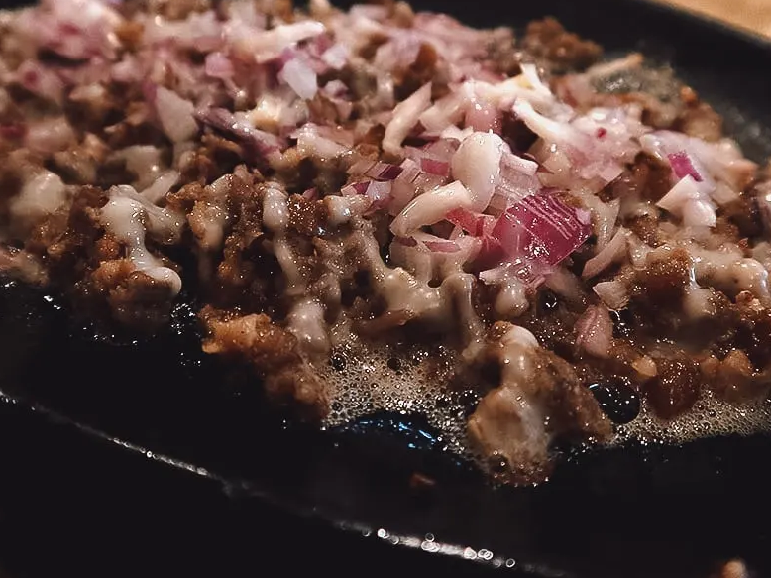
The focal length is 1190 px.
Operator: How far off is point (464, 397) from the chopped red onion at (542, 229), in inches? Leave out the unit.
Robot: 1.3
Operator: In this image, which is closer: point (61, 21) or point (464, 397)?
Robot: point (464, 397)
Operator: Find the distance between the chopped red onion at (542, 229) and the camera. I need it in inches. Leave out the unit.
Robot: 7.8
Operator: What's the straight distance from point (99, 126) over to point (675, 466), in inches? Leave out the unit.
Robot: 5.1
